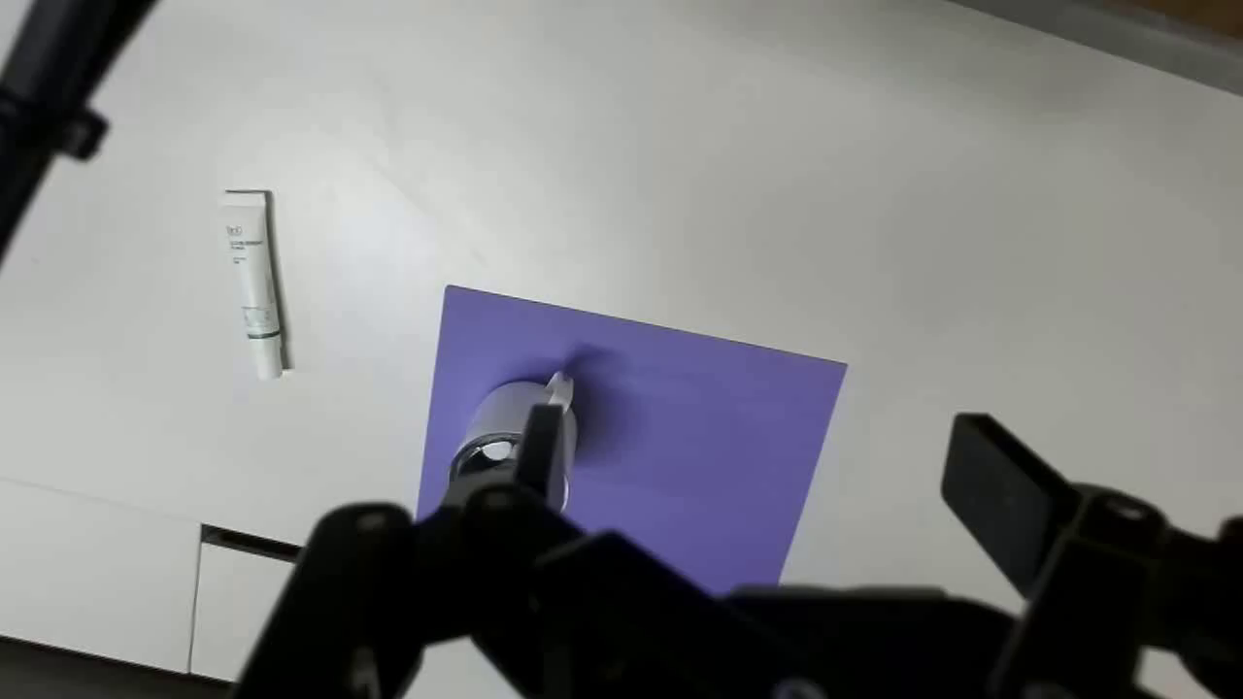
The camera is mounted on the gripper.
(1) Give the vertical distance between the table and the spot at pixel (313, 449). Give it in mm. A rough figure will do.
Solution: 0 millimeters
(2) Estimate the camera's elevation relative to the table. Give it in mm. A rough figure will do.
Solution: 533 millimeters
